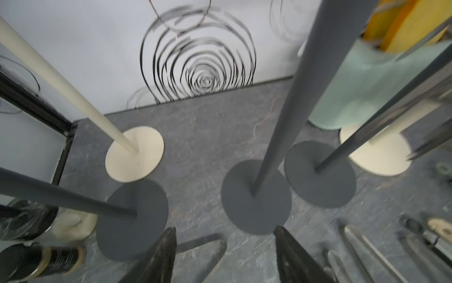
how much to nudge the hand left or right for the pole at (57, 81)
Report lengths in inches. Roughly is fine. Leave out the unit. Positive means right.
-9
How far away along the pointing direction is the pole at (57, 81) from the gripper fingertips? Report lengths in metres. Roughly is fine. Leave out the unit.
0.16
